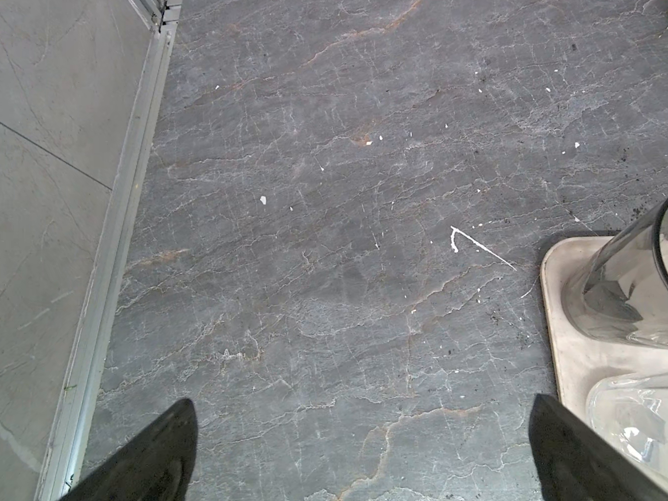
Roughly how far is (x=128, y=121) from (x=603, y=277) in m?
0.584

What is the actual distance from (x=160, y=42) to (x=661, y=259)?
62.6 centimetres

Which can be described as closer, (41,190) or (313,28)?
(41,190)

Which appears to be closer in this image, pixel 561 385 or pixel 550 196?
pixel 561 385

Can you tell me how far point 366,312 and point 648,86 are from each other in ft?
1.223

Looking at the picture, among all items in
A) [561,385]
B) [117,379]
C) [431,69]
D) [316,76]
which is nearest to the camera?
[561,385]

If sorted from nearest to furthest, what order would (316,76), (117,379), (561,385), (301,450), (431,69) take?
(561,385)
(301,450)
(117,379)
(431,69)
(316,76)

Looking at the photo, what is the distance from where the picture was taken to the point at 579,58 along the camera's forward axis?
342mm

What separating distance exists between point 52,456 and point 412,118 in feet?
1.635

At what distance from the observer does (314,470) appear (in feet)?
0.954

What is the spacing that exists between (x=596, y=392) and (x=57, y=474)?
499mm

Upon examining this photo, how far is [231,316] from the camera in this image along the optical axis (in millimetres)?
343

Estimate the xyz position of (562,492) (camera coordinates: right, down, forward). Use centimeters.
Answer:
(5.6, 5.5, 8.0)

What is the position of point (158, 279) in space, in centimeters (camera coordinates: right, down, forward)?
(-18.1, 2.6, 37.1)

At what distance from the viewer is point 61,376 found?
40.7 centimetres

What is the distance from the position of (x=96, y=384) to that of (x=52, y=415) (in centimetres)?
9.4

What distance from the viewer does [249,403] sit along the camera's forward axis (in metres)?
0.317

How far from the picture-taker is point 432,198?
0.333m

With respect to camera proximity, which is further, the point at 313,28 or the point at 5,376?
the point at 313,28

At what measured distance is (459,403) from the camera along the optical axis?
0.280 metres

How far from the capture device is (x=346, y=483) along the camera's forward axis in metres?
0.283

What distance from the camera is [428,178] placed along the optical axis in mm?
339

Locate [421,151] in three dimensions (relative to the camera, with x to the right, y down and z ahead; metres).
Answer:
(0.096, -0.101, 0.349)
